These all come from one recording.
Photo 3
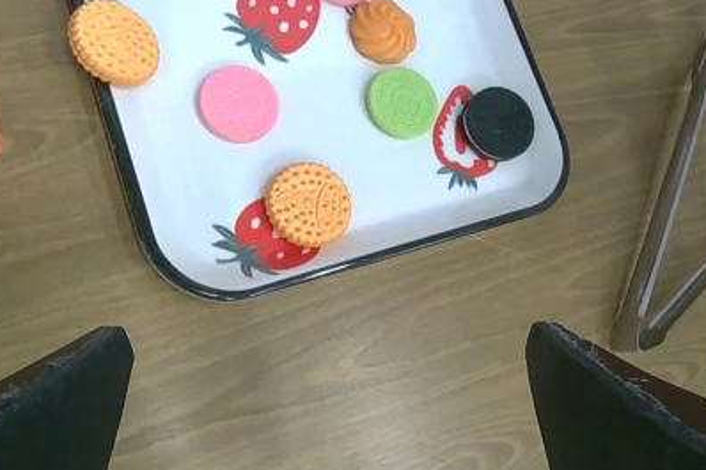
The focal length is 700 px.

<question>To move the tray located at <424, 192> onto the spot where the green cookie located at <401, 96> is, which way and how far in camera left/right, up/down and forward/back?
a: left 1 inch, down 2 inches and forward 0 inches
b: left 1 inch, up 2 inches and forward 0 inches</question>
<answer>b</answer>
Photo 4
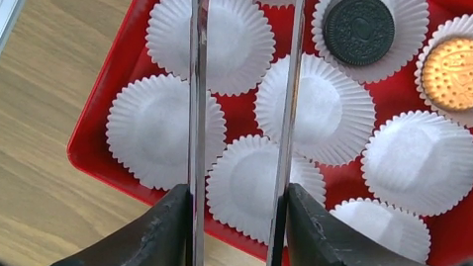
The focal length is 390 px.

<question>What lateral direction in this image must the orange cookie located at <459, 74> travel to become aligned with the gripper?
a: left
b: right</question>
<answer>a</answer>
